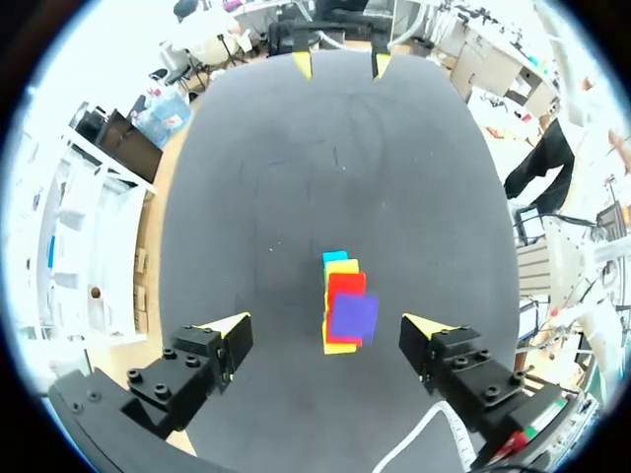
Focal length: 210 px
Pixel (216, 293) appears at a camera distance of 29 centimeters.
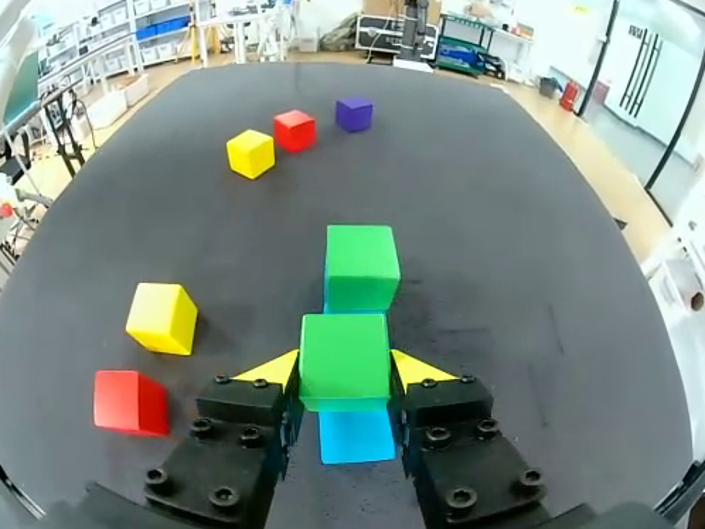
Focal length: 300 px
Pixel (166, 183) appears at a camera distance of 24 centimeters.
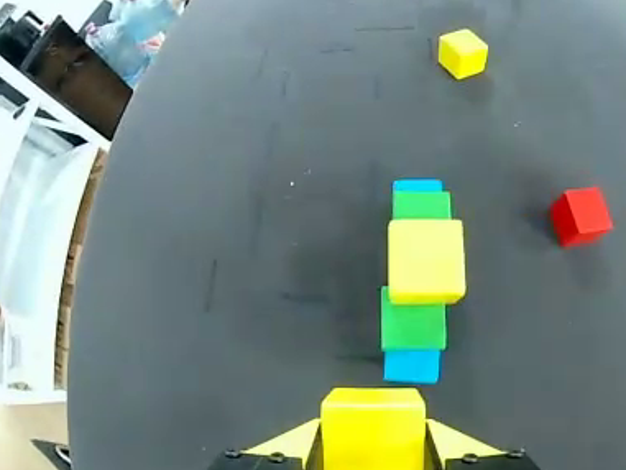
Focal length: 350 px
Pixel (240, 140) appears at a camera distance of 29 centimeters.
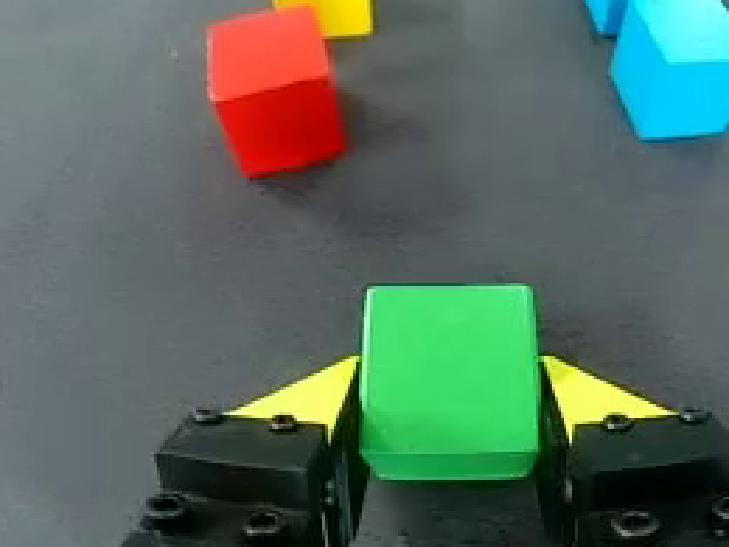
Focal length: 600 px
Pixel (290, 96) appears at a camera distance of 14 centimeters.
